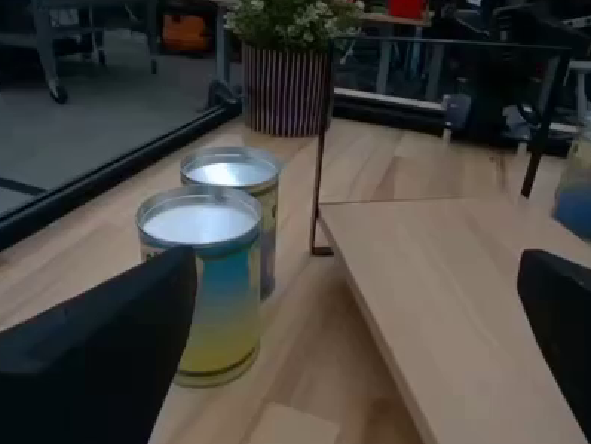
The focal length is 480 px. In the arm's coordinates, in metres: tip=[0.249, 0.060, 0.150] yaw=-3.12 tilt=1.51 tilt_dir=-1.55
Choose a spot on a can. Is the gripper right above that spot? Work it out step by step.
Can: pixel (198, 216)
Spot straight below the gripper: below the picture
Offset right in the picture ≈ -0.075 m
Offset up in the picture ≈ 0.146 m
Picture right, in the arm's axes = (cos(yaw), sin(yaw)) = (cos(-3.12), sin(-3.12)) = (-1.000, -0.022)
Picture up, in the arm's axes = (-sin(yaw), cos(yaw)) = (0.022, -1.000)
Move = offset right · picture right + offset up · picture up = -0.075 · (-1.000, -0.022) + 0.146 · (0.022, -1.000) = (0.078, -0.144) m
Target = tip + move = (0.249, 0.060) + (0.078, -0.144) = (0.327, -0.084) m
Length of the move = √(0.078² + (-0.144)²) = 0.164 m
Lined up (within 0.02 m)? 0.164 ≥ 0.02, so no
